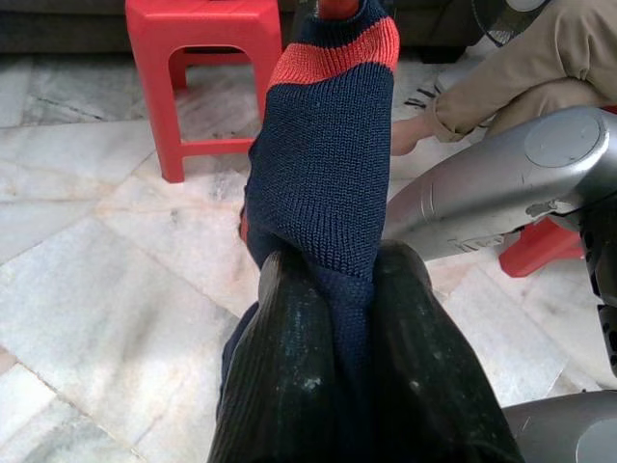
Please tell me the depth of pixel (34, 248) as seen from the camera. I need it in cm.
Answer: 83.2cm
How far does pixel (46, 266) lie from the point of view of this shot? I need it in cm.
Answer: 81.9cm
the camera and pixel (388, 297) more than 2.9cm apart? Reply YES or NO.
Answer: YES
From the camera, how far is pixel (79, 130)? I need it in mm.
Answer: 976mm
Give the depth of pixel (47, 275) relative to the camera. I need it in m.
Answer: 0.811m
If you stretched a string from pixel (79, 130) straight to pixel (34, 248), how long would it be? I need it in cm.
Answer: 32.5cm
